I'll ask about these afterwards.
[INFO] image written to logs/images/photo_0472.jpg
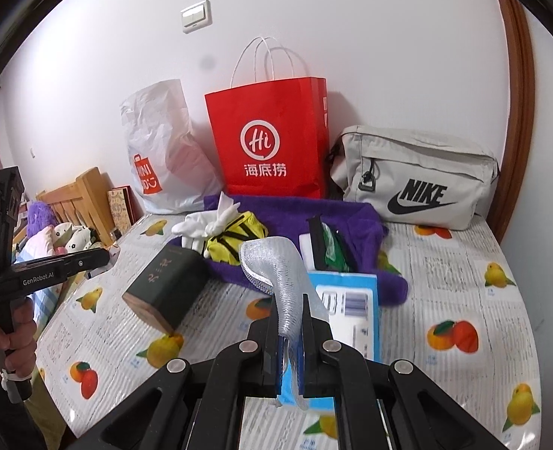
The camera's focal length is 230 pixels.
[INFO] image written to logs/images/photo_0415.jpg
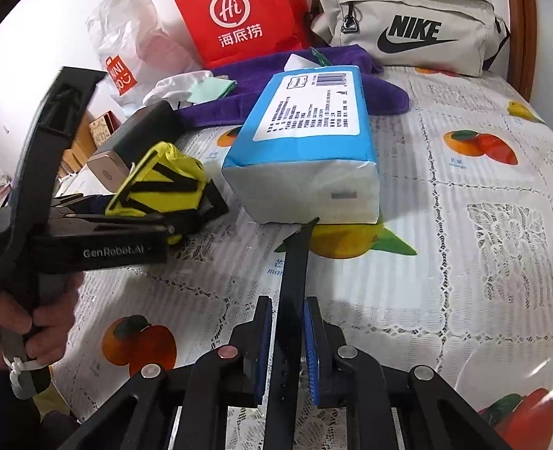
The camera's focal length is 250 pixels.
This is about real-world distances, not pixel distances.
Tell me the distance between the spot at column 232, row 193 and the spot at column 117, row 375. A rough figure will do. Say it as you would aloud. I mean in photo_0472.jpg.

forty-five centimetres

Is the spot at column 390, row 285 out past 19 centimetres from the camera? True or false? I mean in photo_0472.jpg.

true

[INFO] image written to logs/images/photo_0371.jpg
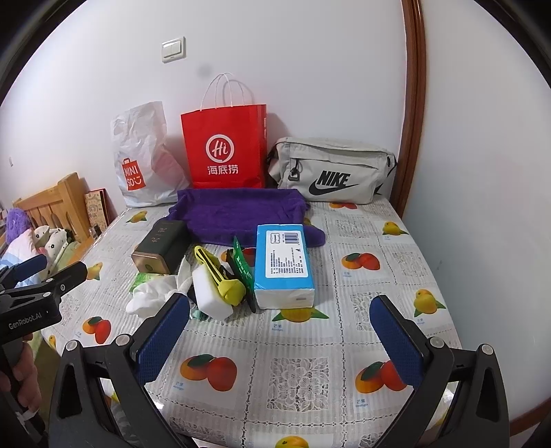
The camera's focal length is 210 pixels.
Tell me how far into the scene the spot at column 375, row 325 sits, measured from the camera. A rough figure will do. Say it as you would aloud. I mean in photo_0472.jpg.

twenty centimetres

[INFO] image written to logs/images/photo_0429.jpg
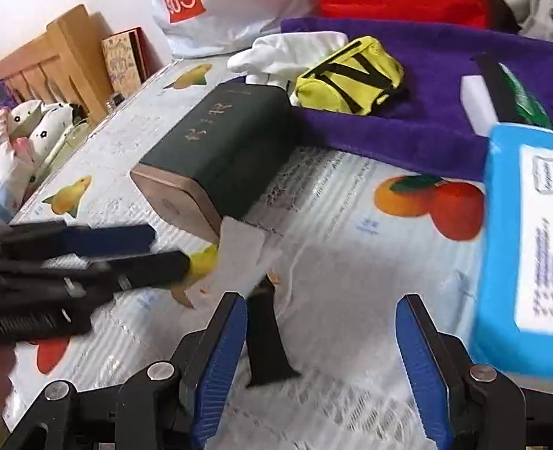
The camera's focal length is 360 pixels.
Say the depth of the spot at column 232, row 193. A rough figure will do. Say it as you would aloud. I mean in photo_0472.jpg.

fifty-five centimetres

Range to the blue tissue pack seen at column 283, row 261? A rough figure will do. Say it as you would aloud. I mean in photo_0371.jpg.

thirty-four centimetres

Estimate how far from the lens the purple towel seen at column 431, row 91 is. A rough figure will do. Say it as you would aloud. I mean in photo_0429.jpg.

thirty-two centimetres

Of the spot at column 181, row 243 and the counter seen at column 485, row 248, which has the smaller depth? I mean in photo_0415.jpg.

the counter seen at column 485, row 248

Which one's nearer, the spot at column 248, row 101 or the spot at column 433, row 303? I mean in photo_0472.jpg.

the spot at column 433, row 303

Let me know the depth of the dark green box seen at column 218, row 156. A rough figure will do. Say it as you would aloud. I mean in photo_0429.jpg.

twenty-five centimetres

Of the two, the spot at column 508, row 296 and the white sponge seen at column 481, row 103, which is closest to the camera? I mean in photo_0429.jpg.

the spot at column 508, row 296

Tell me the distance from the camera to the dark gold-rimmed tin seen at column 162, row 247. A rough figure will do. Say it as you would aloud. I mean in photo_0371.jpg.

thirty-five centimetres

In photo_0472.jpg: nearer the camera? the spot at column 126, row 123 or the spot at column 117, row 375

the spot at column 117, row 375

